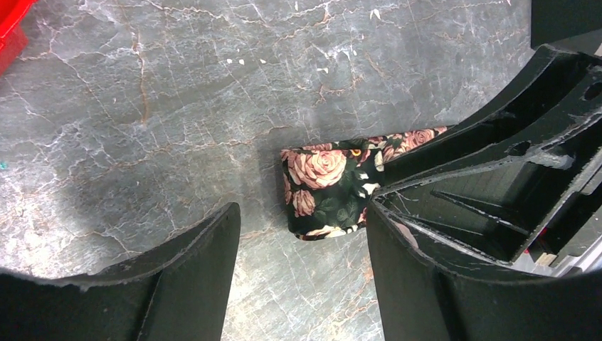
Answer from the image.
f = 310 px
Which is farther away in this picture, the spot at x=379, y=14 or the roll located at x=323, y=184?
The spot at x=379, y=14.
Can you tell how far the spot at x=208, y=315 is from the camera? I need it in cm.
Around 9.9 centimeters.
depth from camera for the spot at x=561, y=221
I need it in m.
Around 0.149 meters.
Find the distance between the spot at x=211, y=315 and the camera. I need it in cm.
Around 10.3 centimeters.
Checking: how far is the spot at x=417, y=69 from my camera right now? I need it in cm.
Around 26.2 centimeters.
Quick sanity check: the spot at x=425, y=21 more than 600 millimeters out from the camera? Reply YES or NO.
NO.
